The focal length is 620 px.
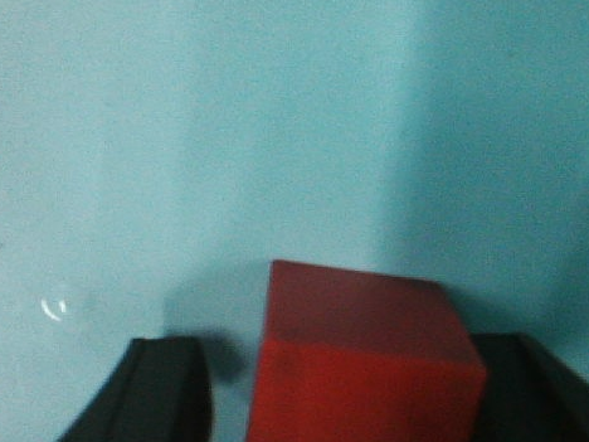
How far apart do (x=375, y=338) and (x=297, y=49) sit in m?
0.056

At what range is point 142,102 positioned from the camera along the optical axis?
0.399 feet

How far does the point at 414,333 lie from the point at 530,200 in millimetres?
42

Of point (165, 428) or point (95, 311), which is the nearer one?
point (165, 428)

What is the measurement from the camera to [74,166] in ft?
0.411

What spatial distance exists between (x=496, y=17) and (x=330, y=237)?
5.4cm

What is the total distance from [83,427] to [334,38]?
0.079m

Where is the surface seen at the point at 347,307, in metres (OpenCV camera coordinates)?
(0.010, 0.016, 0.112)

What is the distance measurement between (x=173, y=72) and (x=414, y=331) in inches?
2.60

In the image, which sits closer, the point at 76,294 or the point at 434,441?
the point at 434,441

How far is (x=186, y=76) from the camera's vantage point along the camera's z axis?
12.0cm

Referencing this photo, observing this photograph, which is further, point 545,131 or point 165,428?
point 545,131

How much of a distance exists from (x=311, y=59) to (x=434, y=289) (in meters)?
0.053

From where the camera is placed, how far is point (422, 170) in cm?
12.5

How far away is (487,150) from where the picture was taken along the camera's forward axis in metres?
0.124

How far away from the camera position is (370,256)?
0.428 ft

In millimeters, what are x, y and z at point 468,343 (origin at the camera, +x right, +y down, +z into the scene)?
(29, 20, 103)

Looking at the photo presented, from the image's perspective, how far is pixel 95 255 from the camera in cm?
13.0

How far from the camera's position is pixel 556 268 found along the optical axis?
0.424 feet

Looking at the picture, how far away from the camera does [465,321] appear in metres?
0.131

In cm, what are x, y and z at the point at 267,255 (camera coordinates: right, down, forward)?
(-0.6, 0.7, 13.0)
